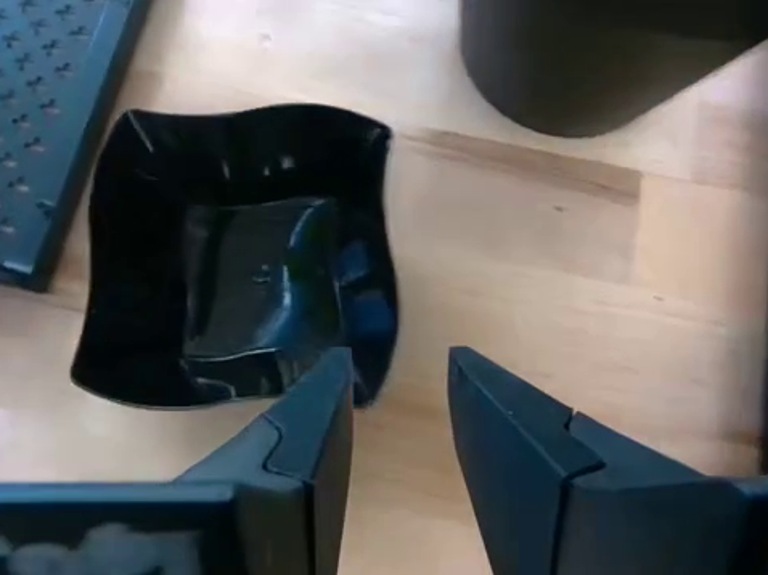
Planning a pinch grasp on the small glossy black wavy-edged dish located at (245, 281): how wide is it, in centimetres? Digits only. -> 9.9
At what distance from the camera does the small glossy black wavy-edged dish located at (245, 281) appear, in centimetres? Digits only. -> 18.0
